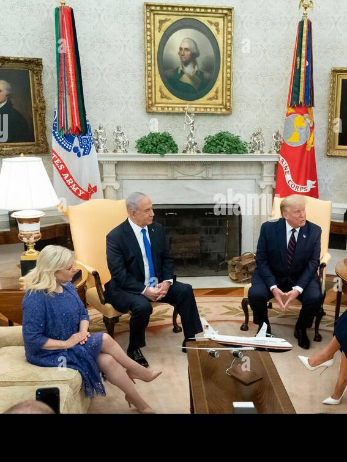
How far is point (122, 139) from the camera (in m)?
6.383
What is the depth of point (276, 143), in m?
6.863
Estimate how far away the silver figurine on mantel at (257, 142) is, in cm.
675.8
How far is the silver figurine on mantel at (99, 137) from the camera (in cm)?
636.7
